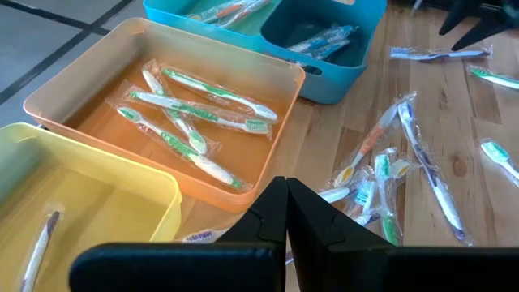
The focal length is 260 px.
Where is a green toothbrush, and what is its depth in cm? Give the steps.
Pixel: (255, 126)
Endpoints: (130, 96), (268, 130)
Span in pixels = sqrt((268 - 130)^2 + (130 - 96)^2) = 142 px
Real span: about 18.5 cm
Distance from the camera = focal length * real span / span in pixels = 260 * 18.5 / 142 = 33.9 cm
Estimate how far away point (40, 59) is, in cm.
162.0
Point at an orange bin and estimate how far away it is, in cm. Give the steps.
Pixel: (67, 105)
Endpoints: (74, 61), (276, 144)
Span in pixels = sqrt((276 - 74)^2 + (144 - 61)^2) = 218 px
Real span: about 26.0 cm
Distance from the camera = focal length * real span / span in pixels = 260 * 26.0 / 218 = 31.0 cm
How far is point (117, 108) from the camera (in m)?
0.331
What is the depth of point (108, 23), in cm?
187.3
